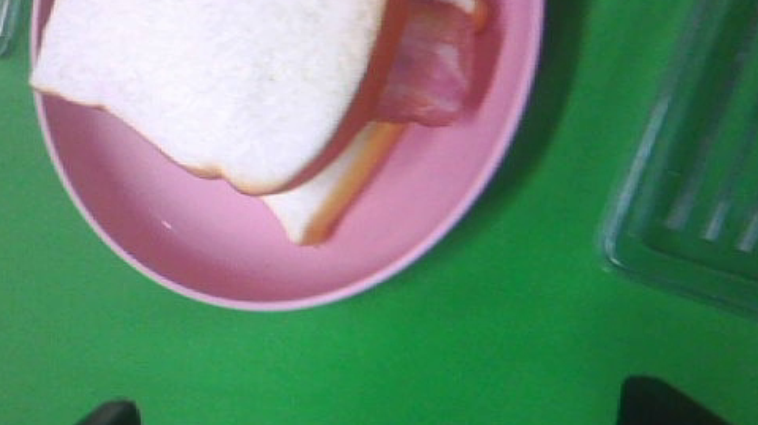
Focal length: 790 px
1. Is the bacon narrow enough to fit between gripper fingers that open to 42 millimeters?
yes
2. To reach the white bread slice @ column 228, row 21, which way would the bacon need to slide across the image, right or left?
left
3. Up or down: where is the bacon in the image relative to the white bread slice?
down
